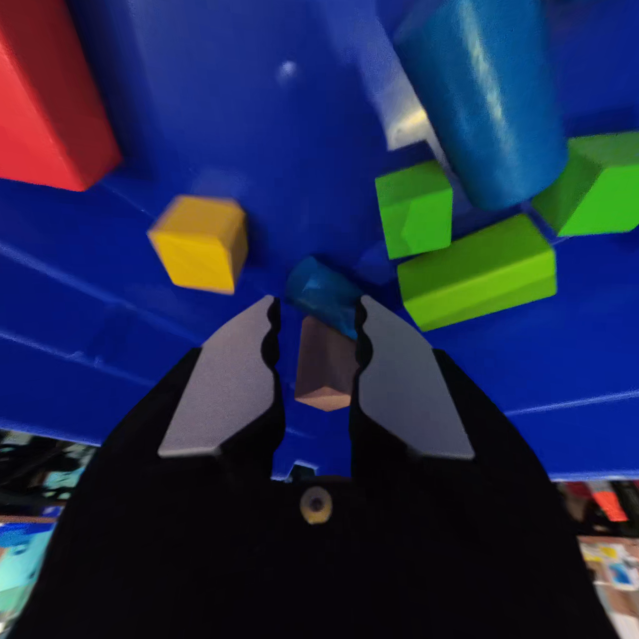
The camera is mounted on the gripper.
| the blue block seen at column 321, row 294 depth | 0.139 meters. |
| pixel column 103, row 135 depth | 0.103 meters. |
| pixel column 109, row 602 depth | 0.039 meters. |
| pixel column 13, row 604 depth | 2.177 meters. |
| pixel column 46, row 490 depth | 2.090 meters. |
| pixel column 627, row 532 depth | 1.666 meters. |
